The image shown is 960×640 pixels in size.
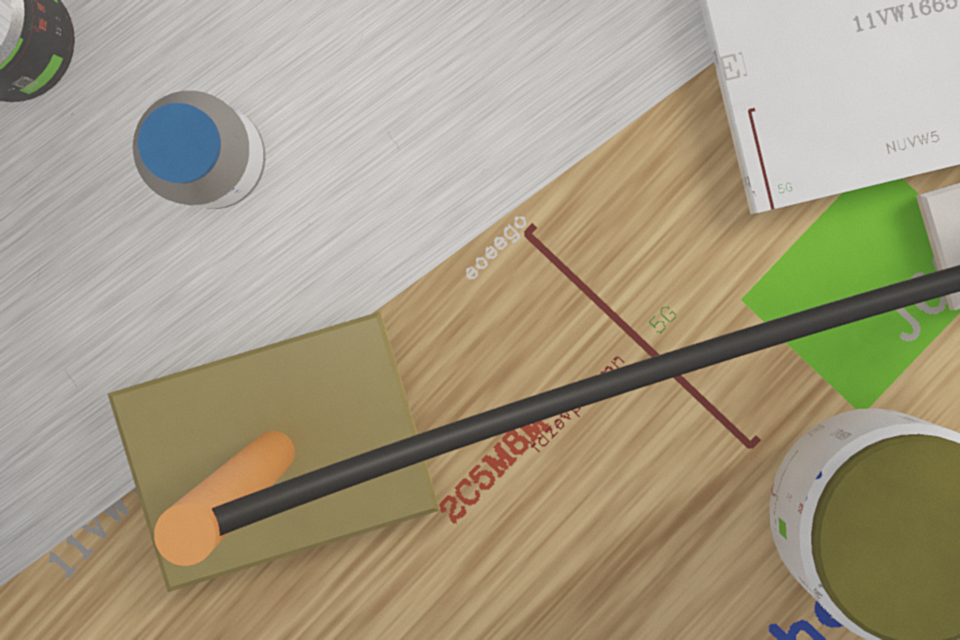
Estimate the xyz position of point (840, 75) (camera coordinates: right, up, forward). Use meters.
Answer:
(0.151, 0.103, 1.107)

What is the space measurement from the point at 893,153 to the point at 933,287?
0.741ft

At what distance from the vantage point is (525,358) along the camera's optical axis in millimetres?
1129

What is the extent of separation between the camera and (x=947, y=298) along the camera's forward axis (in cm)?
112.3

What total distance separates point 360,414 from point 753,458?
0.17m

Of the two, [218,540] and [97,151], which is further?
[97,151]

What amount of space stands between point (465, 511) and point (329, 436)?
0.07 metres

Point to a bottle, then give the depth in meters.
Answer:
(198, 150), 0.992 meters

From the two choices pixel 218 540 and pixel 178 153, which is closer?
pixel 218 540

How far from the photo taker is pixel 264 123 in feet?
3.69

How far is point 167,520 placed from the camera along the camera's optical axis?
0.78 meters

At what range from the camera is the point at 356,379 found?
111.3 cm

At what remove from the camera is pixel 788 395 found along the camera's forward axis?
3.705 ft

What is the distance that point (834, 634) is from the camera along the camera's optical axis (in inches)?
44.55

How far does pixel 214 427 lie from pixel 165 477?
0.097ft

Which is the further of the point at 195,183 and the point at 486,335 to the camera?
the point at 486,335

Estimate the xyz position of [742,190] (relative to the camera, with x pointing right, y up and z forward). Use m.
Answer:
(0.112, 0.055, 1.127)

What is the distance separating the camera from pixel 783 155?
110.7 cm
